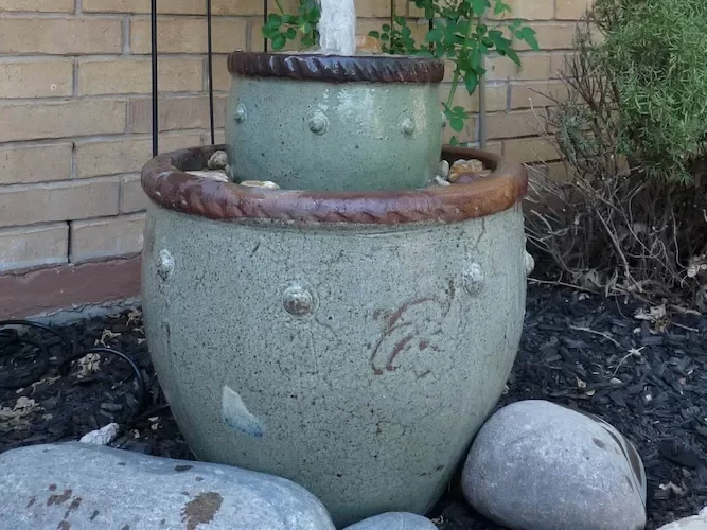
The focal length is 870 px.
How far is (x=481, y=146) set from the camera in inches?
150

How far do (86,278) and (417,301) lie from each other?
5.40ft

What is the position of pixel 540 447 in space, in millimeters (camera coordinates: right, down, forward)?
(407, 399, 1894)

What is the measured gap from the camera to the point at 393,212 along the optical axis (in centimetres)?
161

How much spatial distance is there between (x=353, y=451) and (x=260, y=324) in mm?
327

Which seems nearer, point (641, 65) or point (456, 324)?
point (456, 324)

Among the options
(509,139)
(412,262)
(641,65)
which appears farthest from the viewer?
(509,139)

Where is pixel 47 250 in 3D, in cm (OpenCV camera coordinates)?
(-100, -5, 285)

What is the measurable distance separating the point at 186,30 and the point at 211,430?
165cm

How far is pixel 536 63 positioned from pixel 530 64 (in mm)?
44

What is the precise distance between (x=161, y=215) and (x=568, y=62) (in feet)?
7.92

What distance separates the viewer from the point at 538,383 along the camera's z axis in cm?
268

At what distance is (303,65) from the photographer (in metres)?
1.75

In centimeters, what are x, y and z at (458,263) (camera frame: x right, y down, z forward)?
(21, 0, 170)

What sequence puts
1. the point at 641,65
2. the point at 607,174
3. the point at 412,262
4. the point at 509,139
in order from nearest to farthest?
the point at 412,262 < the point at 641,65 < the point at 607,174 < the point at 509,139

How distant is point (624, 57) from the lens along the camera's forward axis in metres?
2.70

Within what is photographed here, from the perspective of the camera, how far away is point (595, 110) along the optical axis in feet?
10.3

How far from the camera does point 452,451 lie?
1.90m

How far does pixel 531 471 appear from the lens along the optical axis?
6.17 ft

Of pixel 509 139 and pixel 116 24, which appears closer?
pixel 116 24

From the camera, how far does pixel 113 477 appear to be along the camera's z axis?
164 centimetres

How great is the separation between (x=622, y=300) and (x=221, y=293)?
198cm
